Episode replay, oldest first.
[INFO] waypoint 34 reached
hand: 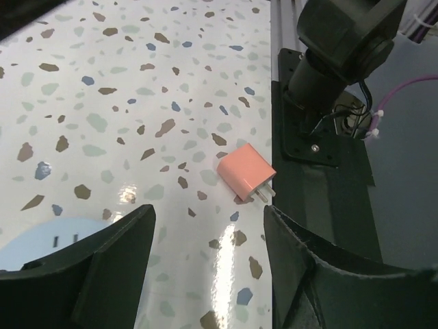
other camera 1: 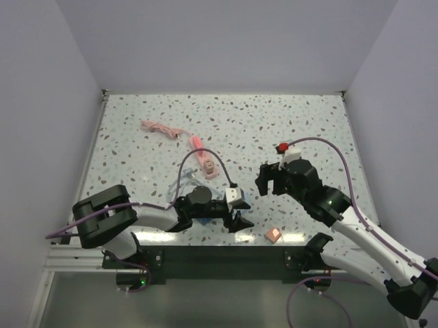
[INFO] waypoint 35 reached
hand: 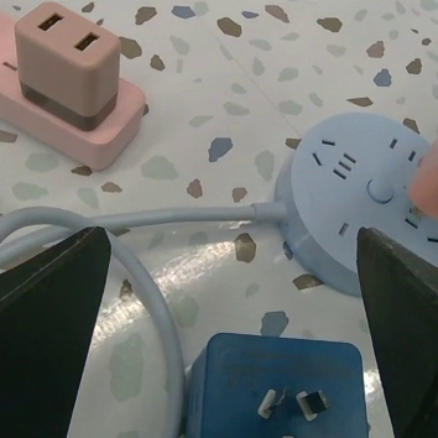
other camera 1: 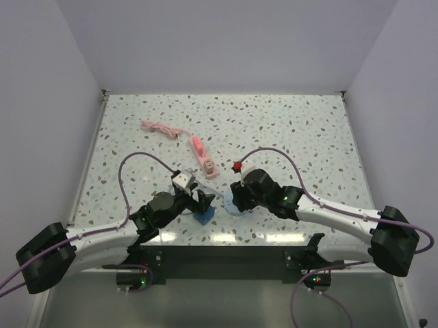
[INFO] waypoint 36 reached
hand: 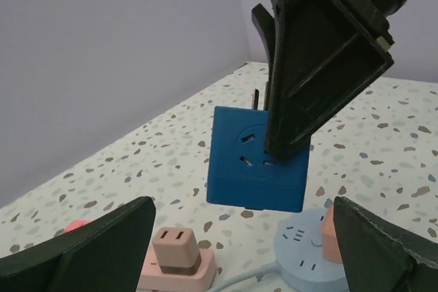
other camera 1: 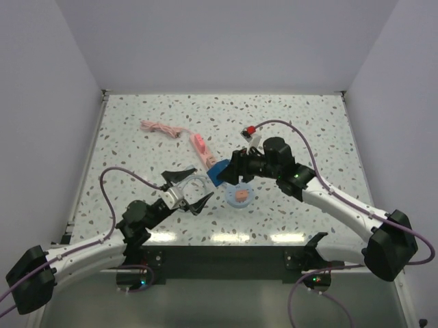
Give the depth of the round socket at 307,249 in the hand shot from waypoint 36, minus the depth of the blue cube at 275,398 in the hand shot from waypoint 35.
0.168 meters
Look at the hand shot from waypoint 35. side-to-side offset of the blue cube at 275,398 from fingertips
0.014 meters to the right
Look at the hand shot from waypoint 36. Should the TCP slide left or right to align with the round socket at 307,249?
Right
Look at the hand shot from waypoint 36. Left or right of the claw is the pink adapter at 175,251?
Left
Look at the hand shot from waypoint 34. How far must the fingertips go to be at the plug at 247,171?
0.116 meters
